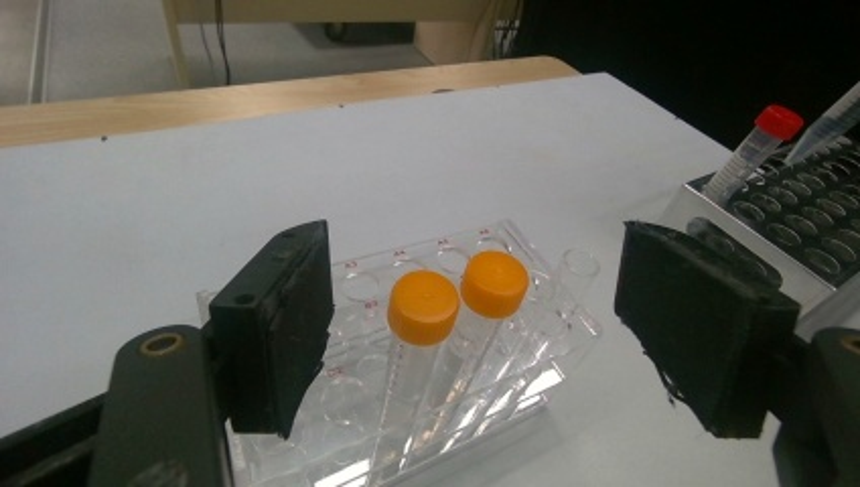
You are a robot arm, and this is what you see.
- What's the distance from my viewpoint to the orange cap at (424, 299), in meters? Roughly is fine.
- Seen from the camera, the orange cap at (424, 299) lies at a depth of 0.13 meters.
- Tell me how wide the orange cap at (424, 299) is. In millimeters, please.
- The physical width of the orange cap at (424, 299) comes out to 19 millimeters.
